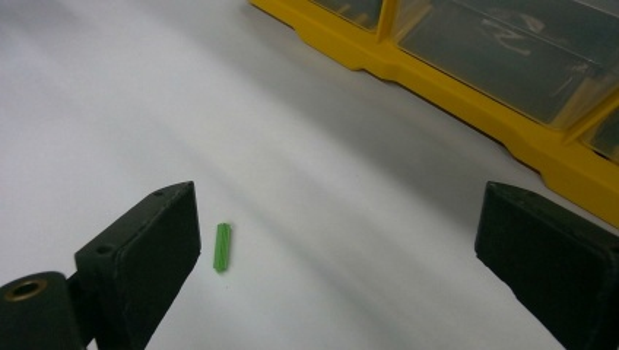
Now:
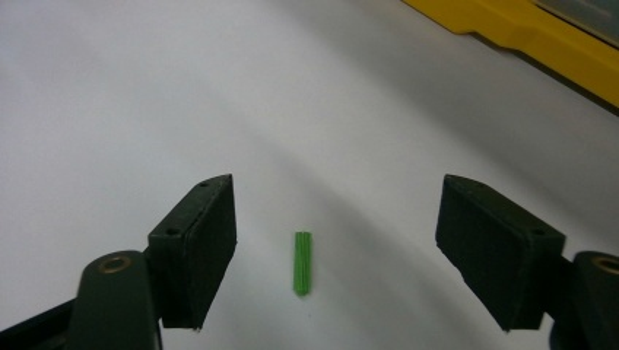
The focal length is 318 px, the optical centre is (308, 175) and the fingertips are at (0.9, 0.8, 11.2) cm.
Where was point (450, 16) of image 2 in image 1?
[344, 57]
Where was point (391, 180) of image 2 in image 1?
[300, 184]
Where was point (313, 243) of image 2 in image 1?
[233, 232]
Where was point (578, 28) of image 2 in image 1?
[426, 64]
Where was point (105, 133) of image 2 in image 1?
[68, 159]
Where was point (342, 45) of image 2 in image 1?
[264, 83]
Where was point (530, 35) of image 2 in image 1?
[396, 70]
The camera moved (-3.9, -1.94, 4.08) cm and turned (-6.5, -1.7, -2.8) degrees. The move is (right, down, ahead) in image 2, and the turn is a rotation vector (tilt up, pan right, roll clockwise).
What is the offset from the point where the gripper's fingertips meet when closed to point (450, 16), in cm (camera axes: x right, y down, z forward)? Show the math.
Match in image 1: (344, 57)
Lens distortion: small
Corrected for the turn = (344, 57) rotated by (6.5, 1.7, 2.8) degrees = (363, 16)
Parallax in x = 363 - 450 = -87 px
Pixels from centre = 363 - 308 = 55 px
Depth = (focal length * move right - pixels from centre * move ahead) / parallax = (318 * (-3.9) - 55 * 4.08) / (-87) = (-1240.2 - 224.4) / (-87) = -1464.6 / (-87) = 16.8 cm
Right of the camera = (x - centre x) * depth / focal length = (450 - 308) * 16.8 / 318 = 7.5 cm
Down from the camera = (y - centre y) * depth / focal length = (16 - 175) * 16.8 / 318 = -8.4 cm
Offset = (right, down, depth) - fingertips = (7.5, -8.4, 16.8) - (0.9, 0.8, 11.2) = (6.6, -9.2, 5.6) cm
Would the fingertips close on that exact spot? no
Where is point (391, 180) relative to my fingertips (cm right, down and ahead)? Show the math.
Match in image 1: (300, 184)
Lens distortion: small
Corrected for the turn = (300, 184) rotated by (6.5, 1.7, 2.8) degrees = (310, 148)
Parallax in x = 310 - 391 = -81 px
Pixels from centre = 310 - 308 = 2 px
Depth = (focal length * move right - pixels from centre * move ahead) / parallax = (318 * (-3.9) - 2 * 4.08) / (-81) = (-1240.2 - 8.16) / (-81) = -1248.36 / (-81) = 15.4 cm
Right of the camera = (x - centre x) * depth / focal length = (391 - 308) * 15.4 / 318 = 4.0 cm
Down from the camera = (y - centre y) * depth / focal length = (180 - 175) * 15.4 / 318 = 0.2 cm
Offset = (right, down, depth) - fingertips = (4.0, 0.2, 15.4) - (0.9, 0.8, 11.2) = (3.1, -0.6, 4.2) cm
Would the fingertips close on that exact spot? no
